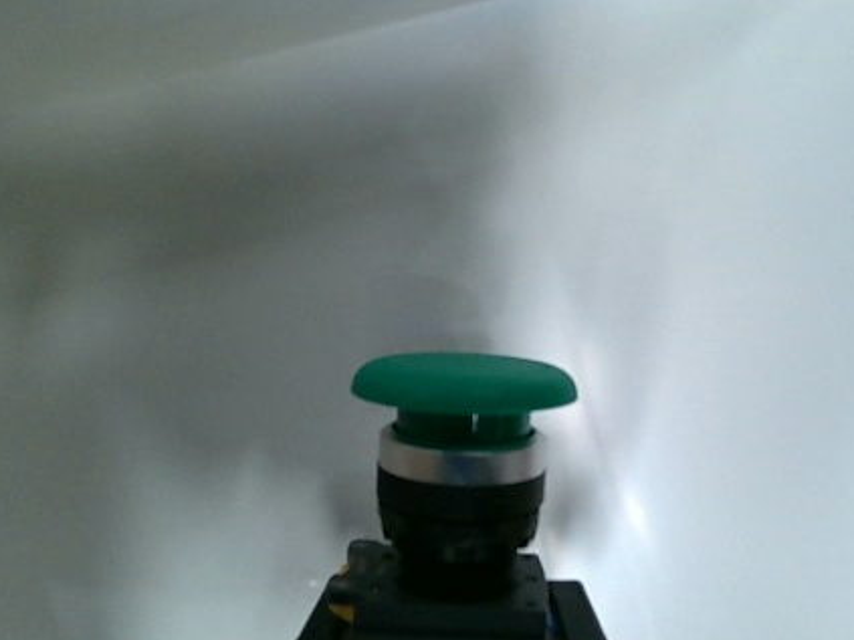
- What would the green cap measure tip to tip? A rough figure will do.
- It's 4 centimetres long.
